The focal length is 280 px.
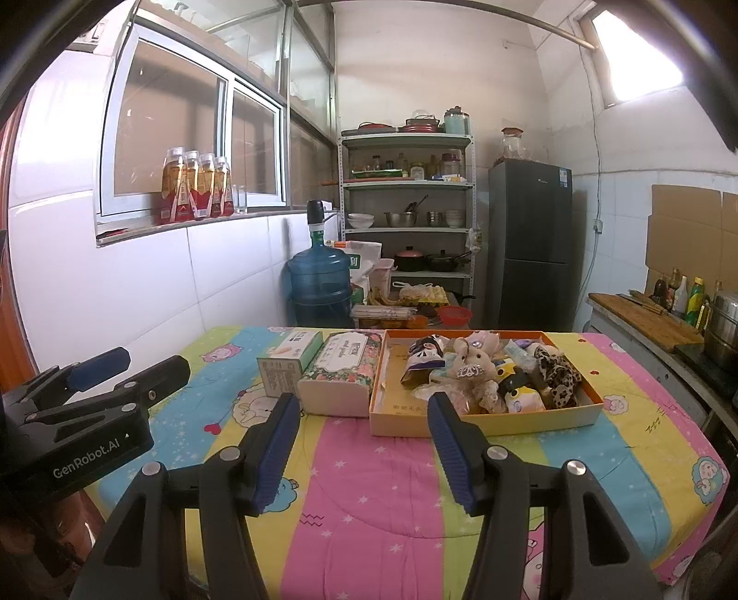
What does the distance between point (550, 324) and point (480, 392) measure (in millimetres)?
2082

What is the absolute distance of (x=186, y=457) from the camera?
25.7 cm

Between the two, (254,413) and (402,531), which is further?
(254,413)

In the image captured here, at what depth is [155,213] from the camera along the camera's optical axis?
500 millimetres

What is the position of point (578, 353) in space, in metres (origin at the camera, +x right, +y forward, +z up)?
(0.408, 0.429, -0.060)

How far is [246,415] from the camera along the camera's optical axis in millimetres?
337

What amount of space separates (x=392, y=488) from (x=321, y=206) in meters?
1.068

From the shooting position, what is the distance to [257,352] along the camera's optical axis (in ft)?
1.656

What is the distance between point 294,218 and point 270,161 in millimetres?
329

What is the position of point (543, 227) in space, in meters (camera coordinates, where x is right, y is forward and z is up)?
(1.259, 1.635, 0.674)

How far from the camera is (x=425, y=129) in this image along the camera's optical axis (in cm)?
173.7

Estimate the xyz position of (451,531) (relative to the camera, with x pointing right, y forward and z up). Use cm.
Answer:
(7.2, 18.1, -17.5)

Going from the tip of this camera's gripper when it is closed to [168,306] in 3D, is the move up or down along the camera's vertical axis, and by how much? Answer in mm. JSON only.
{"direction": "up", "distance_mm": 71}

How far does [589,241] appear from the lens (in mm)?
1568

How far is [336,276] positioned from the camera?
3.732ft

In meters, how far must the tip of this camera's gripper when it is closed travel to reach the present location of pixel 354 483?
0.163

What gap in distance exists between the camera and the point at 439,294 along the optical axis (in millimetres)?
1621

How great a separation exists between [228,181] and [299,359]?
64.6 centimetres

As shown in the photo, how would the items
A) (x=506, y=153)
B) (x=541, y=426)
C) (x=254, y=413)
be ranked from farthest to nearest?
(x=506, y=153) → (x=254, y=413) → (x=541, y=426)

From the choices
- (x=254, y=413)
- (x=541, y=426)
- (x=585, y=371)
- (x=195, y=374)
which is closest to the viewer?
(x=541, y=426)

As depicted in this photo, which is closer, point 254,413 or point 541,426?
point 541,426

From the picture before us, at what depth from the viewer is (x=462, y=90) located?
5.786 ft

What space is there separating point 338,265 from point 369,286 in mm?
480

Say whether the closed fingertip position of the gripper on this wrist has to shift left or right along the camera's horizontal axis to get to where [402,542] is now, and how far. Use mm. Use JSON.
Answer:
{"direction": "right", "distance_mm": 29}

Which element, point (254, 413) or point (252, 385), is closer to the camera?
point (254, 413)

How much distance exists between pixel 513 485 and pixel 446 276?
6.974ft

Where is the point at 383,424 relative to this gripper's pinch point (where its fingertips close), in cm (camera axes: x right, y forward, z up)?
(1.8, 16.3, -7.4)
